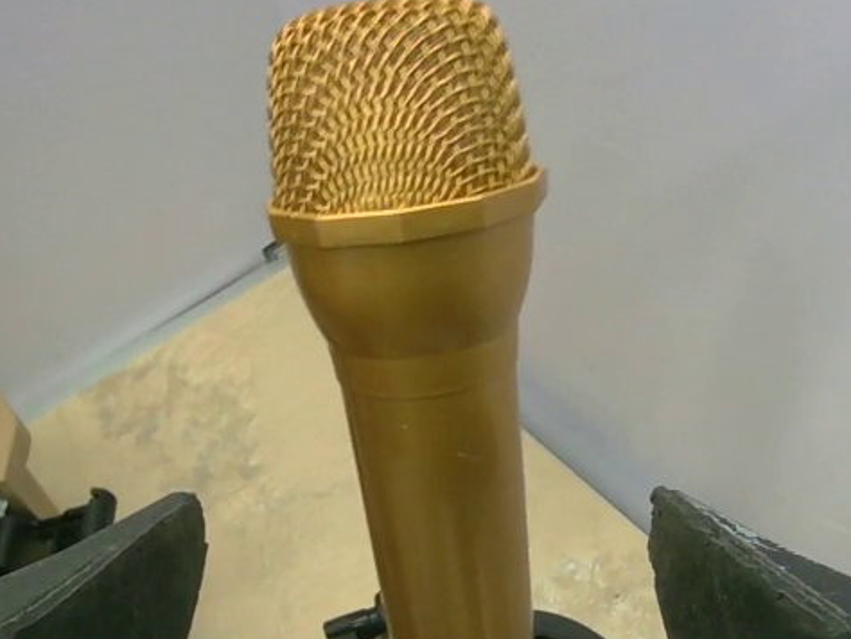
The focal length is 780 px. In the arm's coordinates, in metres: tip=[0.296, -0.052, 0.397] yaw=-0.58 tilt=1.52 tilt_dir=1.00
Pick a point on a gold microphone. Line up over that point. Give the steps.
Gold microphone: pixel (406, 178)
Where the gripper would land: (425, 589)
Gap right in the picture ≈ 0.003 m
Gap up in the picture ≈ 0.028 m
Picture right, in the arm's axes = (cos(yaw), sin(yaw)) = (cos(-0.58), sin(-0.58)) = (0.836, -0.548)
Picture up, in the arm's axes = (-sin(yaw), cos(yaw)) = (0.548, 0.836)
Move = gap right * picture right + gap up * picture up = 0.003 * (0.836, -0.548) + 0.028 * (0.548, 0.836) = (0.018, 0.022) m
Target = tip + move = (0.296, -0.052) + (0.018, 0.022) = (0.314, -0.030) m
Length of the move = sqrt(0.018^2 + 0.022^2) = 0.028 m
Lined up before moving (within 0.02 m)? 0.028 >= 0.02, so no
